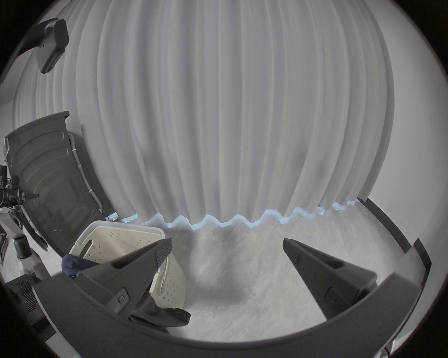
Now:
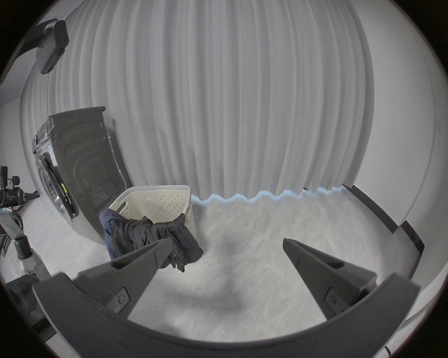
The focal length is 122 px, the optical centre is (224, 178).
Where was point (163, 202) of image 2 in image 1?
[136, 242]
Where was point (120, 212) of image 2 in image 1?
[84, 256]
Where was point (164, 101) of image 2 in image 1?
[134, 97]
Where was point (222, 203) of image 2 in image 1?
[218, 228]
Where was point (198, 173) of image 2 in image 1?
[185, 194]
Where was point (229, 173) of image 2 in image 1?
[227, 193]
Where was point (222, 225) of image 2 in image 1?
[218, 263]
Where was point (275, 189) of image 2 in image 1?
[285, 209]
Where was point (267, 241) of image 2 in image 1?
[276, 285]
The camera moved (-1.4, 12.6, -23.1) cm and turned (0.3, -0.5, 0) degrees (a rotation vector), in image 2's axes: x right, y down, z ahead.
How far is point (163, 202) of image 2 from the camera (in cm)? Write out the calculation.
In image 1: (136, 242)
Lens distortion: too large to triangulate
Depth ≈ 61.3 cm
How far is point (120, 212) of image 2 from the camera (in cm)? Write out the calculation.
In image 1: (84, 256)
Lens distortion: too large to triangulate
Depth ≈ 47.2 cm
